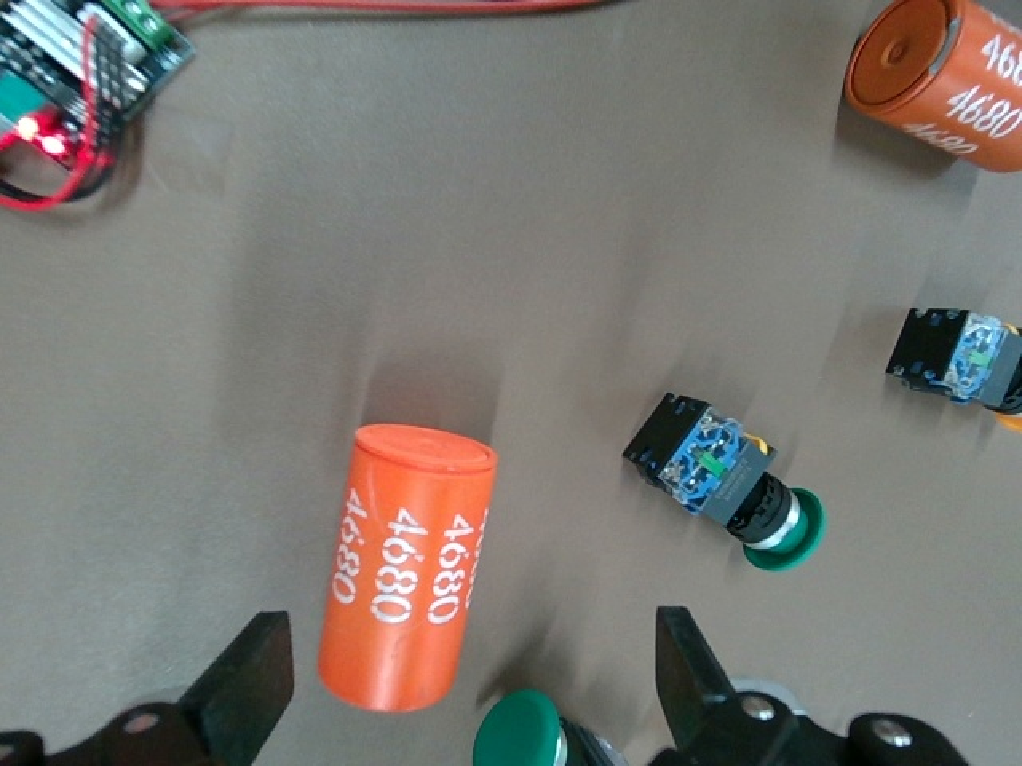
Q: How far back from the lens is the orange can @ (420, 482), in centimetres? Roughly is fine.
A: 18 centimeters or so.
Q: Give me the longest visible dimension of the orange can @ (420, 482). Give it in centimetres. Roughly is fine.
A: I'd put the orange can @ (420, 482) at 9 centimeters.
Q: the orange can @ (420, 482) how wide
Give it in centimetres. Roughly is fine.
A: Maybe 4 centimeters.
